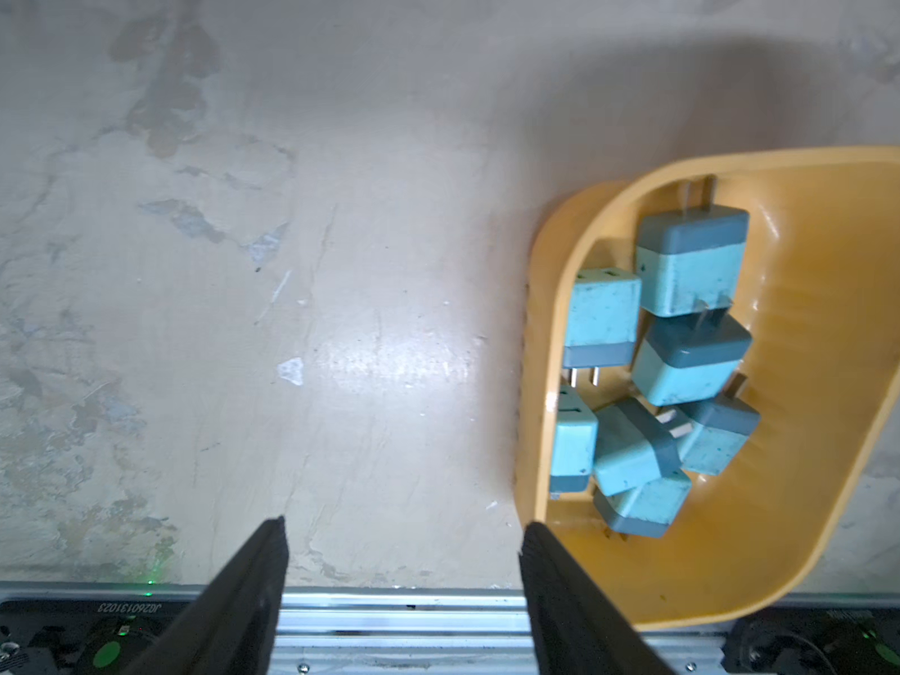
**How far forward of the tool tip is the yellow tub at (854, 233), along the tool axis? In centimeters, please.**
11.7

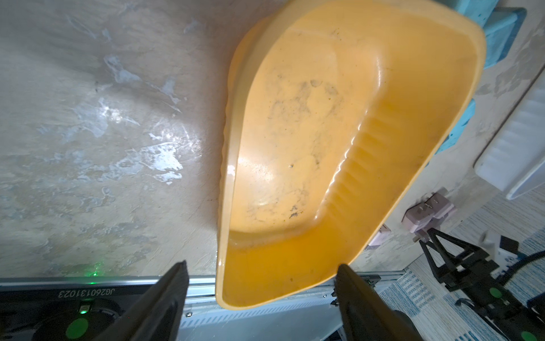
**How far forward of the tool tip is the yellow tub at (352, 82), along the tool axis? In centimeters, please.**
11.1

